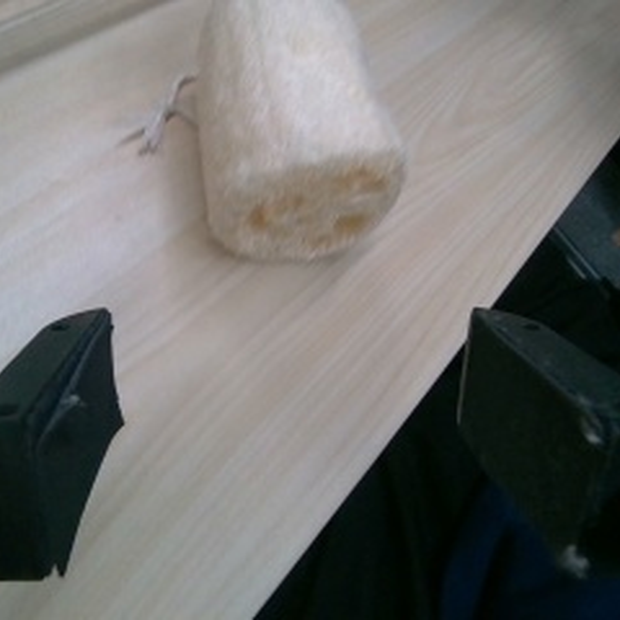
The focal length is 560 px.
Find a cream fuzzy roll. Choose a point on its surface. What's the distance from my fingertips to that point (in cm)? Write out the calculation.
Where the fingertips would meet: at (286, 342), depth ≈ 11.2 cm
Cream fuzzy roll: at (300, 145), depth ≈ 15.4 cm
Forward = object depth - fingertip depth = 15.4 - 11.2 = 4.2 cm
Right of the fingertips ≈ 0.8 cm
Down from the fingertips ≈ -5.2 cm
Total distance = sqrt(forward^2 + right^2 + down^2) = sqrt(4.2^2 + 0.8^2 + (-5.2)^2) = 6.7 cm
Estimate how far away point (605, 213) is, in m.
1.375
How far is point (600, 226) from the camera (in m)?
1.353
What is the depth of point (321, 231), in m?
0.192
